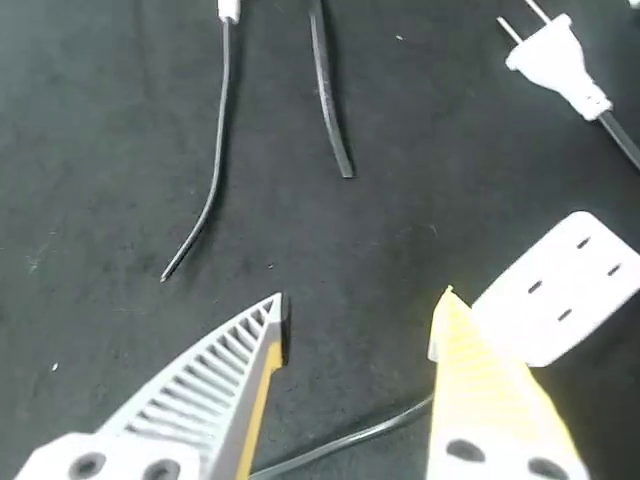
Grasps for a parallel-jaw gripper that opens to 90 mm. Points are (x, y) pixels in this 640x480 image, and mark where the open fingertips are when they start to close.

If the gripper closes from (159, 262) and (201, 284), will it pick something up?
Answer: Yes

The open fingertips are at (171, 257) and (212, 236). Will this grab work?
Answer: No

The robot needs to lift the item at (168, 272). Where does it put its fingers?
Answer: [[167, 235], [218, 255]]

